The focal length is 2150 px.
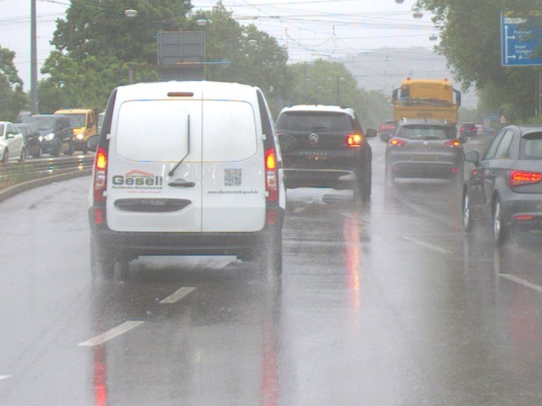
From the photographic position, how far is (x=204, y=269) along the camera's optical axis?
732 inches

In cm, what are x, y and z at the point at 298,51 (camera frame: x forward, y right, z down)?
(1845, 24, -129)

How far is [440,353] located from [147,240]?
17.4ft

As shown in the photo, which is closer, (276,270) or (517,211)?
(276,270)

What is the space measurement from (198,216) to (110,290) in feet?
3.24

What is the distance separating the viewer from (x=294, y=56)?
18550mm

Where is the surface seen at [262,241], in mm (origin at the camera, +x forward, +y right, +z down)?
(18546, -72, 331)

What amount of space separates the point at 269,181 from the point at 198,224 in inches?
28.2

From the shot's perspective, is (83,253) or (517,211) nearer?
(83,253)

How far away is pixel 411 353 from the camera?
44.4 feet

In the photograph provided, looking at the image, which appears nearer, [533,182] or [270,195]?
[270,195]

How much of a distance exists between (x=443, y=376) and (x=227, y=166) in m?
6.25

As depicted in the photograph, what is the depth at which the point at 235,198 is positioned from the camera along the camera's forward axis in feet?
60.8

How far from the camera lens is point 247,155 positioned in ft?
60.9

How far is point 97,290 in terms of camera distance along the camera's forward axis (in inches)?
670

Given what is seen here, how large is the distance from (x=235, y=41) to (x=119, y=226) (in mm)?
1877

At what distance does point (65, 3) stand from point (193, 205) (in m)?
2.04

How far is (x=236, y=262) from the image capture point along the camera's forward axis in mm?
18591

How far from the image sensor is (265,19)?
18.6 m

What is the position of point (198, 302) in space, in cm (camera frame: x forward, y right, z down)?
(1872, -63, 86)

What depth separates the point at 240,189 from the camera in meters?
18.5
